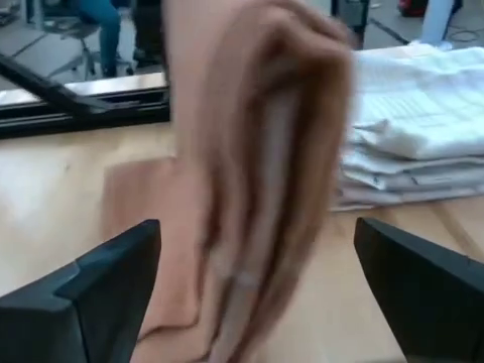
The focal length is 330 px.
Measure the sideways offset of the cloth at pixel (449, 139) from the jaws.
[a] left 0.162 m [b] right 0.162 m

b

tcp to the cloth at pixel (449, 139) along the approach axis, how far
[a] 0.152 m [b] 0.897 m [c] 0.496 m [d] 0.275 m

a

